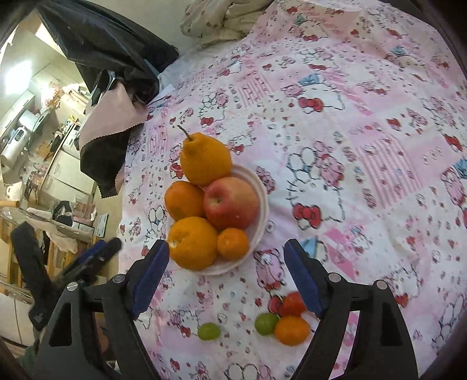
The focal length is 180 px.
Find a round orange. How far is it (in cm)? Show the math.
Location: (232, 240)
Endpoints: (217, 244), (249, 244)
Span in the image = 249 − 217 = 32 px
Actual span ≈ 4.3 cm
Depth = focal length × actual span ÷ span in the image = 180 × 4.3 ÷ 32 = 24.2 cm
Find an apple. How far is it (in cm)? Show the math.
Location: (231, 202)
Endpoints: (203, 204), (258, 202)
Span in the image = √((258 − 203)² + (204 − 202)²) = 55 px
Actual span ≈ 8.0 cm
Depth = focal length × actual span ÷ span in the image = 180 × 8.0 ÷ 55 = 26.2 cm
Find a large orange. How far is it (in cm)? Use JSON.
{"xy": [192, 239], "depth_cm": 23.5}
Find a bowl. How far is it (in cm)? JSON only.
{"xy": [256, 229], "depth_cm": 25.4}
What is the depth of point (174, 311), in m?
0.263
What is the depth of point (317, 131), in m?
0.267
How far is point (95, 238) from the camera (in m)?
1.246
